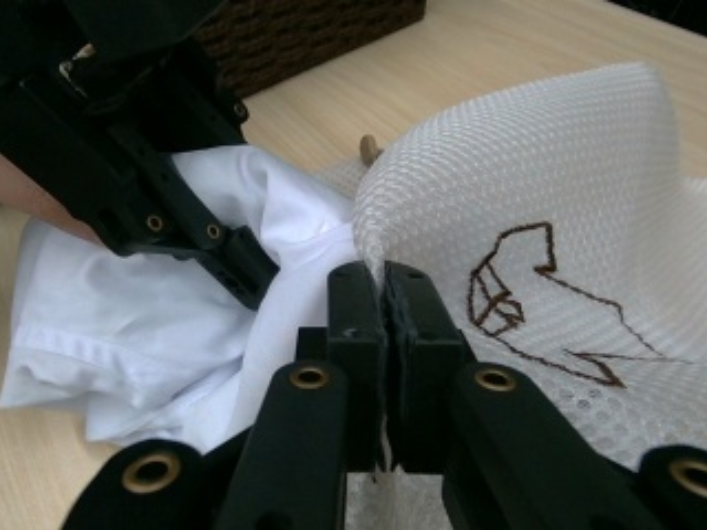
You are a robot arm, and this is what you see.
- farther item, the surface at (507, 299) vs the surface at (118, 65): surface at (507, 299)
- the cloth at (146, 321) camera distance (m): 0.178
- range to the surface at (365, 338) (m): 0.075
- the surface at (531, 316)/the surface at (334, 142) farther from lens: surface at (334, 142)
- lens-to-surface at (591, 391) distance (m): 0.189
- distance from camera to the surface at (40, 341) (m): 0.170
